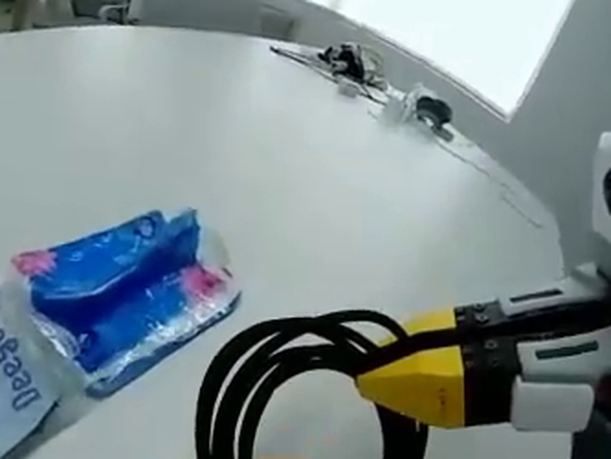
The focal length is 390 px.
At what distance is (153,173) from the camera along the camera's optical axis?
0.348 m

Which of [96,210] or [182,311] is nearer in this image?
[182,311]

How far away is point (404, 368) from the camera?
0.452ft

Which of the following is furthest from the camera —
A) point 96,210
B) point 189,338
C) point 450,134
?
point 450,134

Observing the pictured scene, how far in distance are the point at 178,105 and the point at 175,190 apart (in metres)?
0.217

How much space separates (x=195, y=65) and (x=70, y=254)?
0.573 m

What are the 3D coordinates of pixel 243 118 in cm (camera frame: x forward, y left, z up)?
(54.4, 8.5, 16.3)

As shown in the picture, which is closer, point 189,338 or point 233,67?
point 189,338

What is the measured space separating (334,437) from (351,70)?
1.234m

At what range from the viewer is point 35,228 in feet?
0.772

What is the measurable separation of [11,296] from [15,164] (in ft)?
0.603

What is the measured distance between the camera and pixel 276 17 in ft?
7.213

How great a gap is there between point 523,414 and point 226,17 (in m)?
1.536

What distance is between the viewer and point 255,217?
0.358 metres

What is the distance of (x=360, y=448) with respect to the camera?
0.713ft

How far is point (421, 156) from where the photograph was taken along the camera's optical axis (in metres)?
0.807

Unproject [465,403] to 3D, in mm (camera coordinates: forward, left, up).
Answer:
(121, -60, -58)

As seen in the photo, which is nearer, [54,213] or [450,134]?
[54,213]

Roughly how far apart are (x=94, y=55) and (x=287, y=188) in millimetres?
457

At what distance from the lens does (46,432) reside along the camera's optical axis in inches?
5.51

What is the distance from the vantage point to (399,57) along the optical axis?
1.908 meters

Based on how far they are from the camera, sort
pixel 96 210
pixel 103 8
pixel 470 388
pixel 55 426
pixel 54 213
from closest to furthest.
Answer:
pixel 470 388
pixel 55 426
pixel 54 213
pixel 96 210
pixel 103 8

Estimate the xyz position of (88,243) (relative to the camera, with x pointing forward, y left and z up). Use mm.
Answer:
(244, 152, -6)
